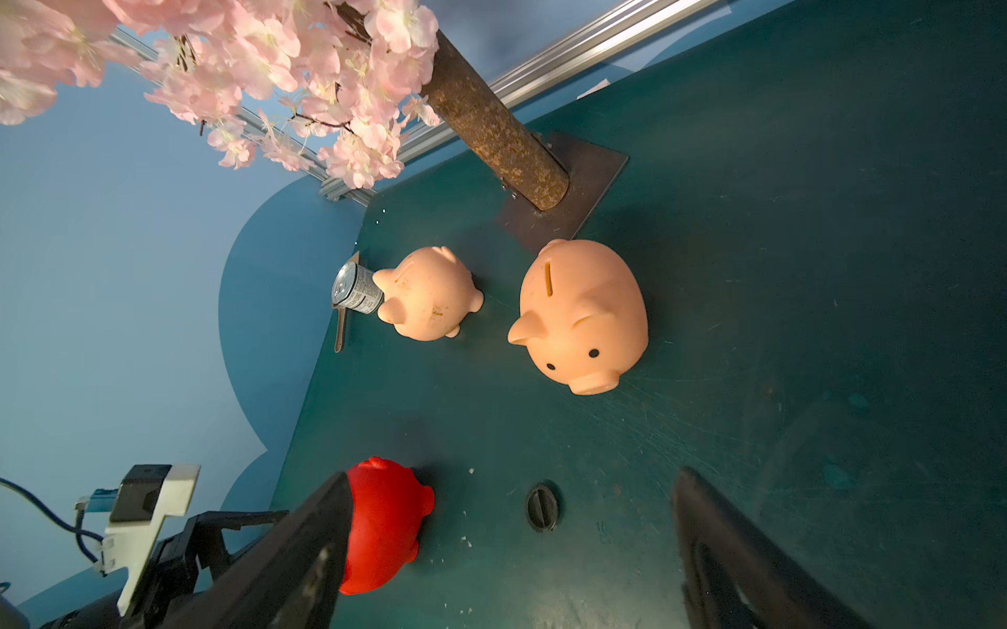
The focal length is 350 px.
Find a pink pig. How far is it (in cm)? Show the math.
Pixel: (582, 324)
Edge pixels: (524, 278), (642, 353)
Span in the image = sqrt((642 - 524)^2 + (353 - 278)^2) = 140 px
Actual span ≈ 10.8 cm
Depth = focal length * actual span / span in the image = 350 * 10.8 / 140 = 27.0 cm
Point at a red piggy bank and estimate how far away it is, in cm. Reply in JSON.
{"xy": [393, 503], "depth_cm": 36.4}
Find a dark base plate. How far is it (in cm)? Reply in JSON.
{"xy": [592, 164], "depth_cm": 42.7}
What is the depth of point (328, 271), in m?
0.80
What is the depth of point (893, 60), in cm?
27.1
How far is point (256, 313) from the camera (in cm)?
69.4
